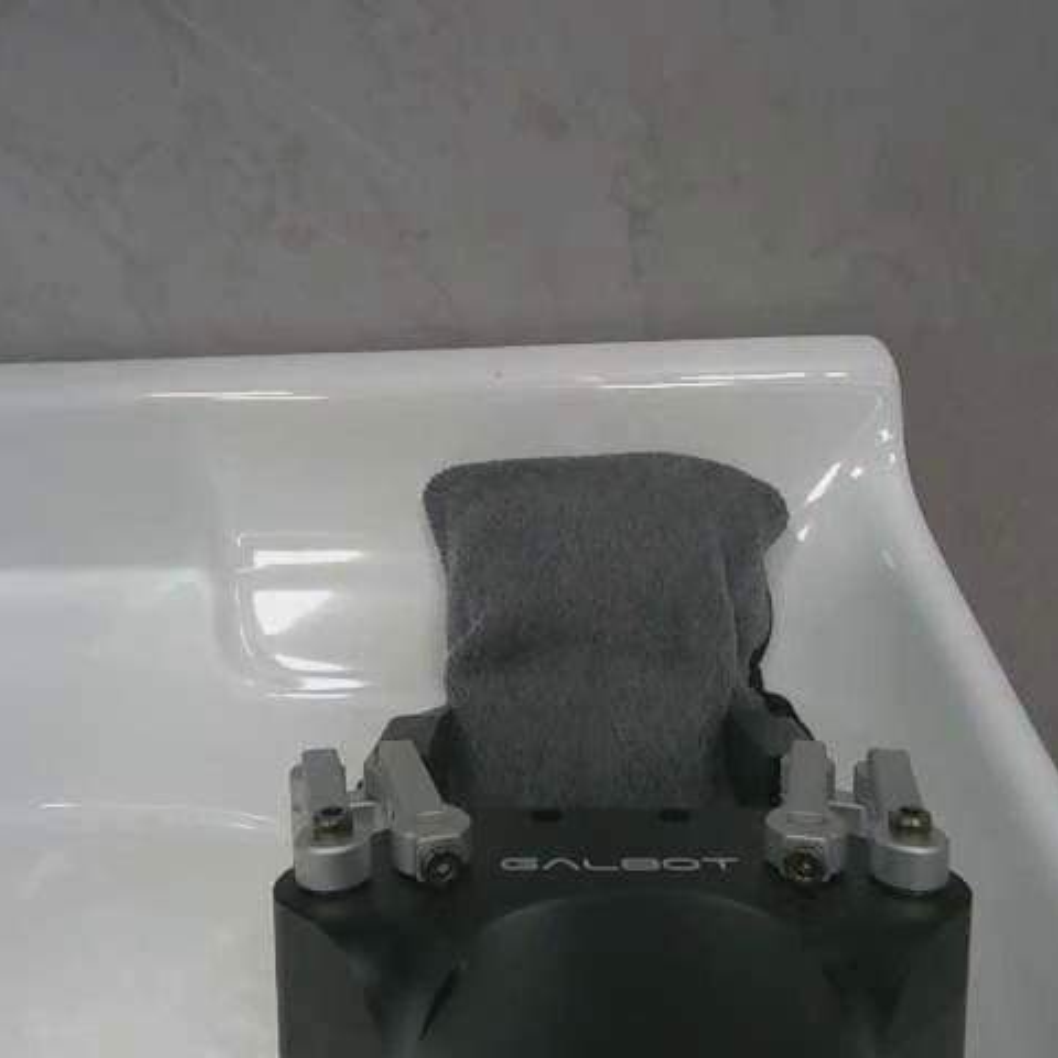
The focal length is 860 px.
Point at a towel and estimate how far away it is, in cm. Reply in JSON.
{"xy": [605, 574], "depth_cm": 20.3}
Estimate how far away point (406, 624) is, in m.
0.27
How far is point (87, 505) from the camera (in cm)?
26.6
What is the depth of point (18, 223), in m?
0.24
